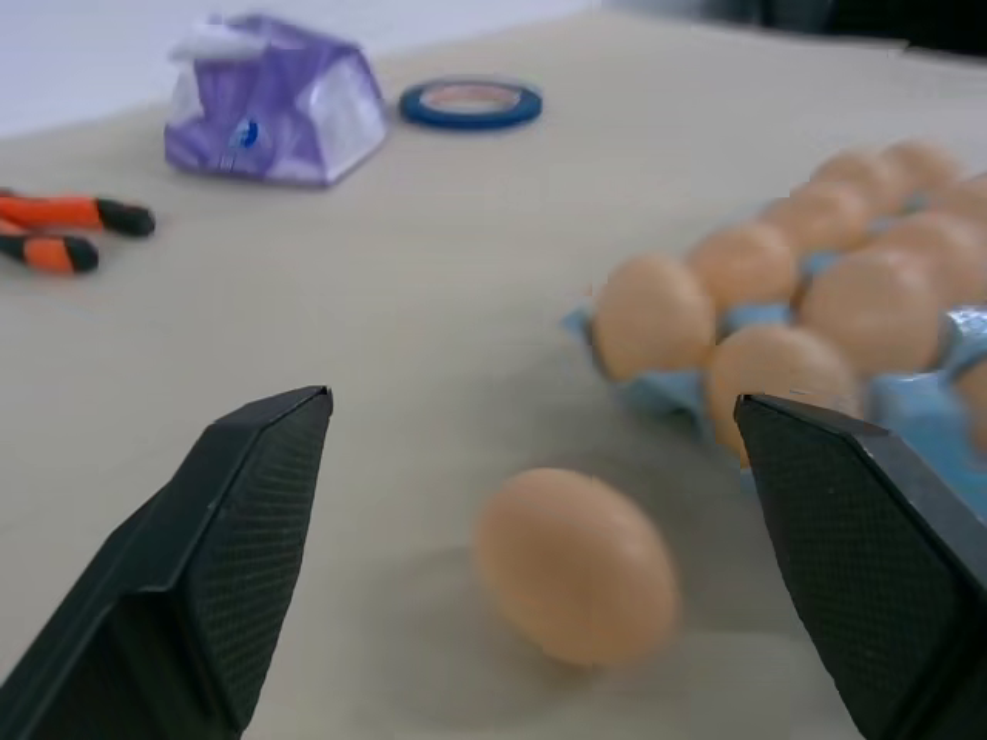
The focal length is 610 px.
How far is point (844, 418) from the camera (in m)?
0.083
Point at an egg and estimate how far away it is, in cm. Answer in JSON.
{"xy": [574, 563], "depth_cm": 12.7}
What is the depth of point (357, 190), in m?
0.373
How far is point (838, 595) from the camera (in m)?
0.074
